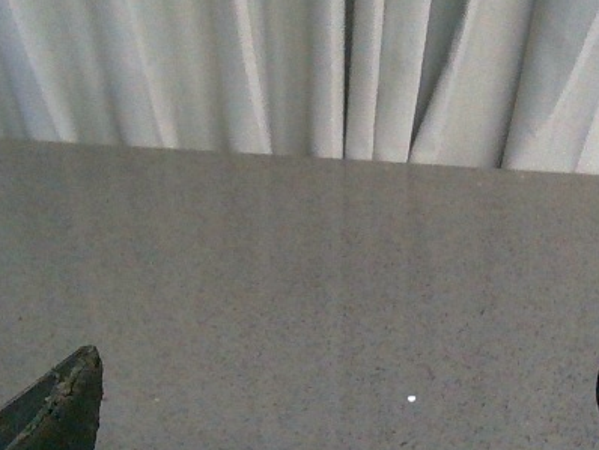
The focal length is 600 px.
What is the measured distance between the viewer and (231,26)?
639 millimetres

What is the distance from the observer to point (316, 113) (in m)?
0.679

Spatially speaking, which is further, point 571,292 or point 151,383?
point 571,292

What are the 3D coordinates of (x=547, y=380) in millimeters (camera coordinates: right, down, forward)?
(168, 105, 403)

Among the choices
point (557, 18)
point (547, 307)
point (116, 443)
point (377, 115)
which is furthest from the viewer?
point (377, 115)

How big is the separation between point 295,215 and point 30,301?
255mm

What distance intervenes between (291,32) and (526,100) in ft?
0.834

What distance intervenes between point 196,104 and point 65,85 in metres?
0.169

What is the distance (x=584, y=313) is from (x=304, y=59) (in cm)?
38.4

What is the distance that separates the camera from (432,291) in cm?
49.1

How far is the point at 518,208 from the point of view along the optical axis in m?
0.596

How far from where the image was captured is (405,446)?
1.193 ft

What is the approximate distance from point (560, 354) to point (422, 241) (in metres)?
0.168

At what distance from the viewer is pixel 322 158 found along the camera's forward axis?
0.713 metres

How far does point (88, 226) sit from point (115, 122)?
207mm

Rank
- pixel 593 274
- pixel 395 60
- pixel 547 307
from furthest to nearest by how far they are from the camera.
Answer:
pixel 395 60, pixel 593 274, pixel 547 307

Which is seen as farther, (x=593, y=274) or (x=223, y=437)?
(x=593, y=274)

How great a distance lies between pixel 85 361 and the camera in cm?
9.2

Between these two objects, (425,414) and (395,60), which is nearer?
(425,414)

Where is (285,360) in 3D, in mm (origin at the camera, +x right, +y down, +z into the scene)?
(-10, 98, 432)

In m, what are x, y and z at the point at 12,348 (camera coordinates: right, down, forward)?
(-0.218, 0.094, 0.454)

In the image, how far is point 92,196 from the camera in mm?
655

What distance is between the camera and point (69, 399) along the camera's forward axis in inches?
3.34
